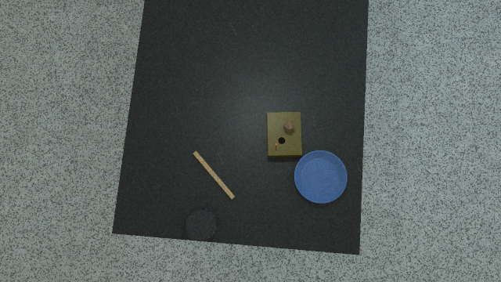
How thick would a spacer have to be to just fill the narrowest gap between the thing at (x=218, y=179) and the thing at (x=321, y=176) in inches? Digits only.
6.7

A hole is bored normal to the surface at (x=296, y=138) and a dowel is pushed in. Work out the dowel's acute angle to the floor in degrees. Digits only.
90

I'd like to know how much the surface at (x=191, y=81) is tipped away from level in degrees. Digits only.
0

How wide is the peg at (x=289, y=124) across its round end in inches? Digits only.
1.0

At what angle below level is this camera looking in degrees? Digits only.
80

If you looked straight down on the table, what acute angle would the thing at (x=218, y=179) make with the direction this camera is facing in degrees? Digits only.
40

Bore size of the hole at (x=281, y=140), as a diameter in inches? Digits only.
0.8

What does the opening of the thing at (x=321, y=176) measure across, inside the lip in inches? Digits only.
5.5

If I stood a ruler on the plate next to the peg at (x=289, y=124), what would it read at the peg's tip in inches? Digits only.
1.2

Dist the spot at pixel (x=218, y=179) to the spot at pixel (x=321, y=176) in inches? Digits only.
11.3

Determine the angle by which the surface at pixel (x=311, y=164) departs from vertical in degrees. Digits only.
89

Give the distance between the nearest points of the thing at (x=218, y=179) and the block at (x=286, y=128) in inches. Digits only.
5.5

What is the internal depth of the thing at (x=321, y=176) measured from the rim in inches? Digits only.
0.6

